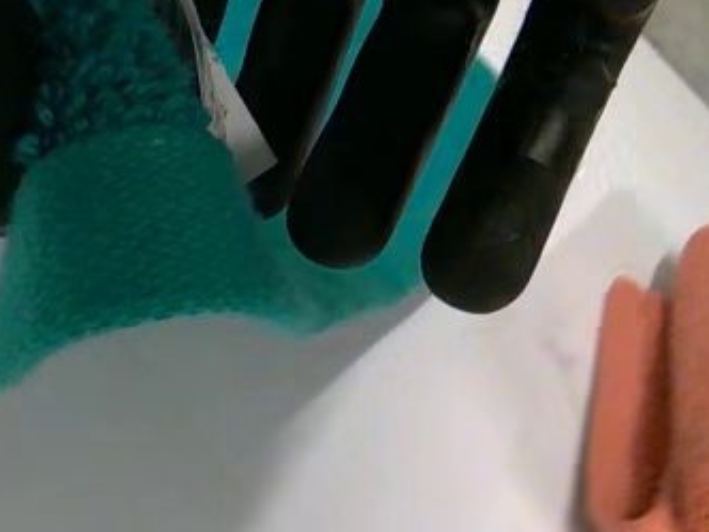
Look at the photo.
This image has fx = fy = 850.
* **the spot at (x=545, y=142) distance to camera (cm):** 12.5
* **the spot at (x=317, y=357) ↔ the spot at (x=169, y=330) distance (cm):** 4.9
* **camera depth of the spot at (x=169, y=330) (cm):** 21.7
